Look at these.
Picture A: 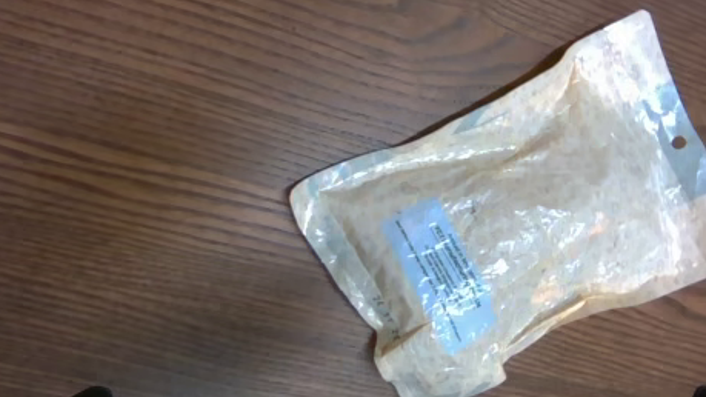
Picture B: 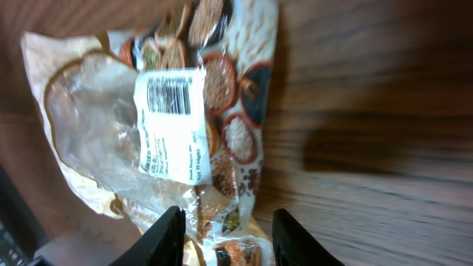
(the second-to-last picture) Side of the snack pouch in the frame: right.
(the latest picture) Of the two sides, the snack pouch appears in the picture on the left.
